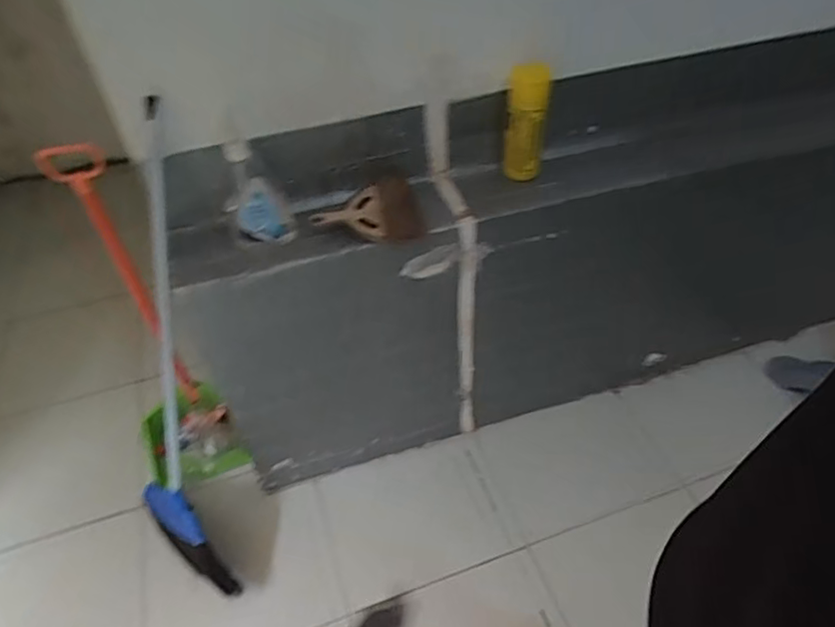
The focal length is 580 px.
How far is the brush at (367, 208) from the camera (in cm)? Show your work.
Opposite edges: (313, 225), (406, 179)
Actual size across the view: about 17.7 cm
Size in pixels = sqrt((406 - 313)^2 + (225 - 179)^2) = 104 px
Distance = focal length * actual size / size in pixels = 580 * 17.7 / 104 = 98.7 cm
